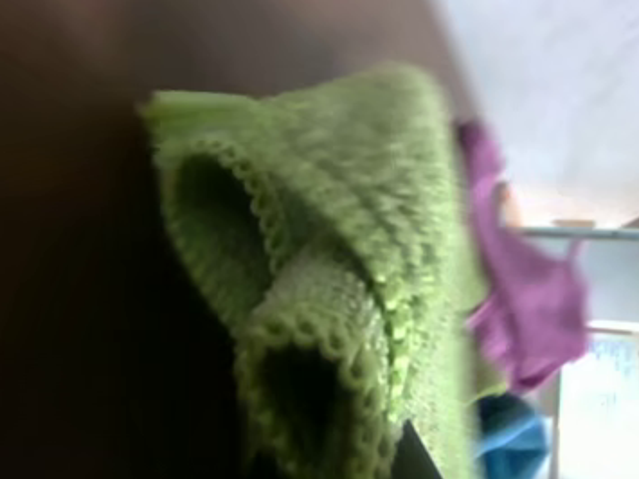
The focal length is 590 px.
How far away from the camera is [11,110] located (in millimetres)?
88

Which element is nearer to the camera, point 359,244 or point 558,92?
point 359,244

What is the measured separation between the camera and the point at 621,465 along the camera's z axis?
2766 millimetres

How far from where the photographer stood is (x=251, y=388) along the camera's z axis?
6.7 cm

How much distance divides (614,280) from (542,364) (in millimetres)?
2285

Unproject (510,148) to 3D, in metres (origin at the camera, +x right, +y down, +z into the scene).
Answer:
(0.272, -0.130, 0.820)

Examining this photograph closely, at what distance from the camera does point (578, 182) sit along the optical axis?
105.4 cm

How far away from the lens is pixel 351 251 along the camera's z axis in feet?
0.278

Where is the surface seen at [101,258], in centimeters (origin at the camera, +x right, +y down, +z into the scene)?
(-4.0, 0.3, 10.8)

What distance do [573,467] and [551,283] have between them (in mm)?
2895

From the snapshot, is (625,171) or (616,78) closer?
(616,78)

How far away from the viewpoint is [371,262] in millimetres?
82

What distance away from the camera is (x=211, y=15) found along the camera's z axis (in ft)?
0.457

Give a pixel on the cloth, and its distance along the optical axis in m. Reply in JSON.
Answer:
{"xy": [333, 244], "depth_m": 0.088}

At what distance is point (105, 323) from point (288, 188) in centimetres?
4.5

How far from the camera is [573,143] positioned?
76.8 centimetres

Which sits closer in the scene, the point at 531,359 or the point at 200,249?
the point at 200,249
